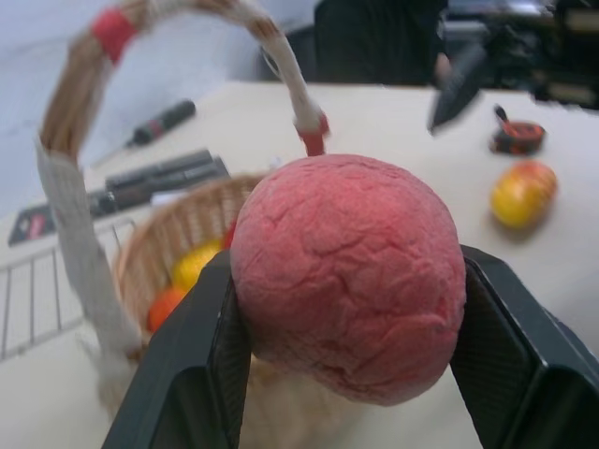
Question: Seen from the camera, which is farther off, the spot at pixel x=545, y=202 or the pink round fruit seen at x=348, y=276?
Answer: the spot at pixel x=545, y=202

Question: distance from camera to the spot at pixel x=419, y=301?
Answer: roughly 65 mm

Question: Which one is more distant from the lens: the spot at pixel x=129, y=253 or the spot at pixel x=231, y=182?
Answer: the spot at pixel x=231, y=182

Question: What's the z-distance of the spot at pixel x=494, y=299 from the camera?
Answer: roughly 69 mm

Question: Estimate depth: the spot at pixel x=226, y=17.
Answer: roughly 175 mm

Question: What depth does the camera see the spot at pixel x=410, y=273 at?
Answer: roughly 64 mm

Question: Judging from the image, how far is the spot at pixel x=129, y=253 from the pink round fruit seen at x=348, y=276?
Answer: roughly 247 mm

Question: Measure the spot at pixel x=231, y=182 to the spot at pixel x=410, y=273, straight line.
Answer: roughly 294 mm

